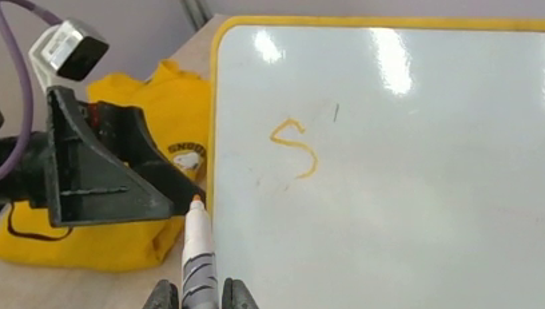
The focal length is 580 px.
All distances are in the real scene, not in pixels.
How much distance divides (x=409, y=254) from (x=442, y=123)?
0.266 ft

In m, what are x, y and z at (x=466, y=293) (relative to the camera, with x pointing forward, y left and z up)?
(0.340, -0.112, -0.081)

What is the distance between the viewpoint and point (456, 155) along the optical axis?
1.099 ft

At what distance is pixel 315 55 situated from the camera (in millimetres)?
377

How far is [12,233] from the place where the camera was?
668mm

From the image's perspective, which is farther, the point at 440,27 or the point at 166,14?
the point at 166,14

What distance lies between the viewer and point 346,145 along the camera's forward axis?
1.218ft

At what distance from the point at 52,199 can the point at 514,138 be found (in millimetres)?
295

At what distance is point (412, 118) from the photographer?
1.138ft

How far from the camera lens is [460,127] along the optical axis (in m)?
0.332

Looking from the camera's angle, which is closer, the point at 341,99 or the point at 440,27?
the point at 440,27

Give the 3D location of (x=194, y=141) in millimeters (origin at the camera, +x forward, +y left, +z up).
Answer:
(673, 92, 15)

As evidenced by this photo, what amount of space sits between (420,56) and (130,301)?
1.284 feet

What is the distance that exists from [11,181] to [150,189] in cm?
12.8

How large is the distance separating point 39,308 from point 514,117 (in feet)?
1.724

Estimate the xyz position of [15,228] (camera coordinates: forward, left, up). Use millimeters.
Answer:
(679, 317, -89)

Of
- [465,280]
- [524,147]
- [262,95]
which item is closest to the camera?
[524,147]

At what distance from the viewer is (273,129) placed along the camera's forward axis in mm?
400

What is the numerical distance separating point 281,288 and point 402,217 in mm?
108

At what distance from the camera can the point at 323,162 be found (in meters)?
0.381

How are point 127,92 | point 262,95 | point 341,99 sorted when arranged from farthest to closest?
point 127,92, point 262,95, point 341,99

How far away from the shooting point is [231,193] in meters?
0.426

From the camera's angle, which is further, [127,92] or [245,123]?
[127,92]
